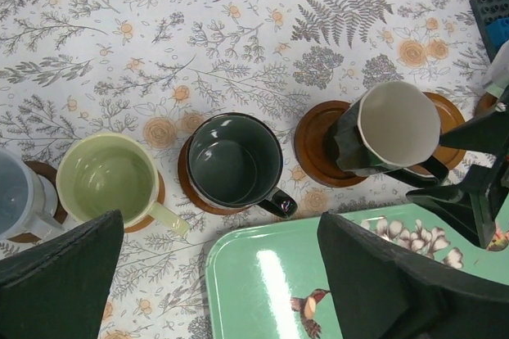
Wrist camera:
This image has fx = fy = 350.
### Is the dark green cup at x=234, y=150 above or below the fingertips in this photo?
In the photo, the dark green cup at x=234, y=150 is above the fingertips.

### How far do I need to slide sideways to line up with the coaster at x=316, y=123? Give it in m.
About 0.114 metres right.

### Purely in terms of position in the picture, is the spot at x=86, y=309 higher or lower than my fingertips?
In the picture, the spot at x=86, y=309 appears lower than the fingertips.

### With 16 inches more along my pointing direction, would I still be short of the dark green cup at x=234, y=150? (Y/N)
N

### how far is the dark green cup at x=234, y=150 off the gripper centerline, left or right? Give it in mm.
About 13 millimetres right, I think.

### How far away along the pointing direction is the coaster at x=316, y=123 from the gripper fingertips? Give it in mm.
That'd be 250 millimetres.

